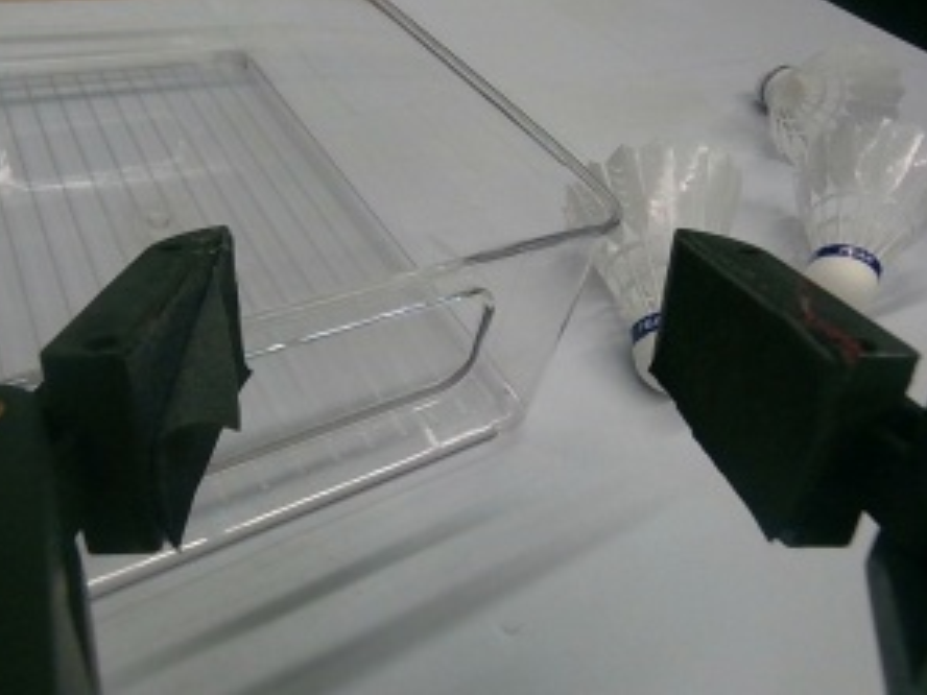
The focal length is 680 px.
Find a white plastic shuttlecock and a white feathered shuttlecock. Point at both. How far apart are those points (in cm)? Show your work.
White plastic shuttlecock: pixel (878, 170), depth ~ 26.8 cm
White feathered shuttlecock: pixel (671, 180), depth ~ 22.5 cm
Gap across the image ~ 10.0 cm
Depth gap = 26.8 - 22.5 = 4.3 cm
Total distance = sqrt(gap across the image**2 + depth gap**2) = sqrt(10.0**2 + 4.3**2) = 10.9 cm
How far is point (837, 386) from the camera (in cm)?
7.4
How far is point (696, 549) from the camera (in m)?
0.18
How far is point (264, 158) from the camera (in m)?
0.28
